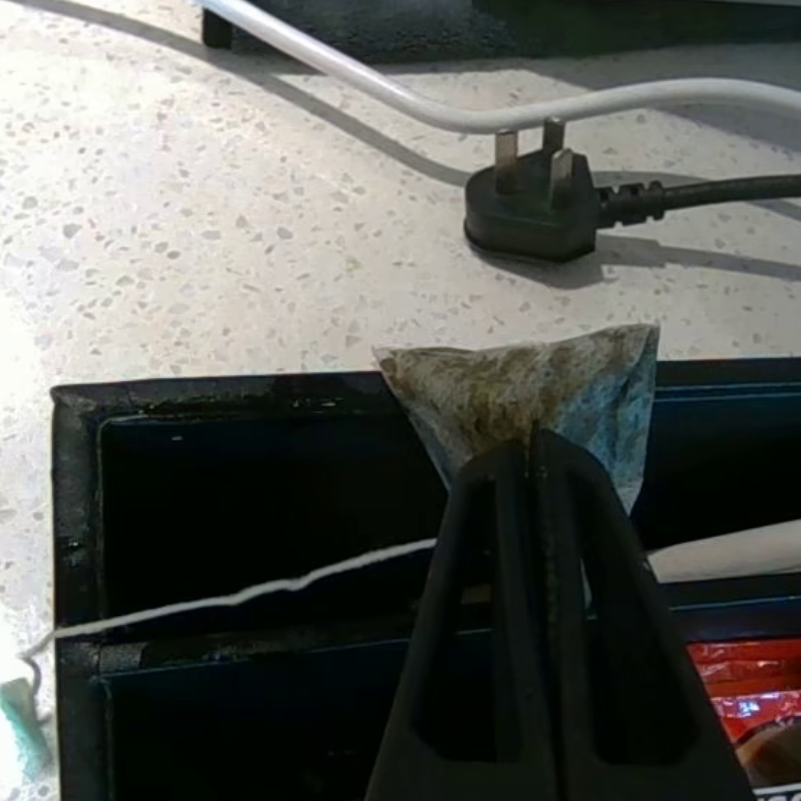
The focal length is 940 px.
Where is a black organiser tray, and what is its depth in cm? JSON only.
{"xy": [81, 560], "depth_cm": 13.9}
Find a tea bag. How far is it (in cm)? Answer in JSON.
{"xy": [534, 391], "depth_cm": 13.5}
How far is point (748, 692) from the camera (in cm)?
17.9
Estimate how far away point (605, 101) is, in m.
0.30
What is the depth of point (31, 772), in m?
0.20
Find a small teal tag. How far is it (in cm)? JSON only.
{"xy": [20, 710], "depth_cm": 20.6}
